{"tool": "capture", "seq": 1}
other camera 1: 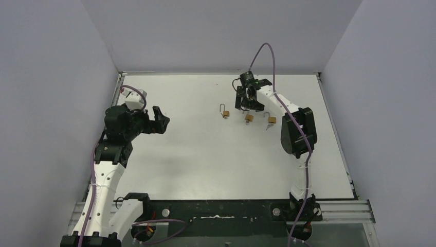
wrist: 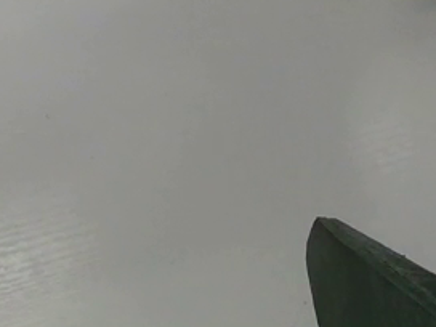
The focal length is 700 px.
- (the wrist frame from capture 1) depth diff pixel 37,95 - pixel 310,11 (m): -0.08
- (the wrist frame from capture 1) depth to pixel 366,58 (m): 0.48
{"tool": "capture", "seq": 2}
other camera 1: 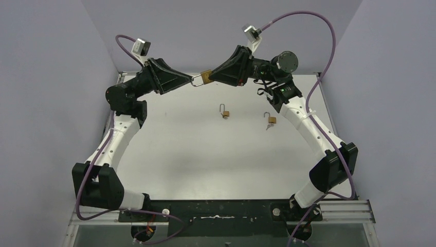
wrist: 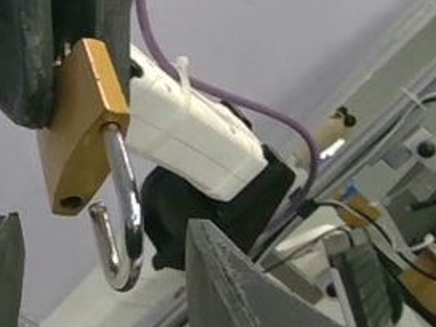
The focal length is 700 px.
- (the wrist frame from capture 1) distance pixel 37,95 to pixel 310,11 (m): 0.19
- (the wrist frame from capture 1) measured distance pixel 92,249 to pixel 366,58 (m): 0.23
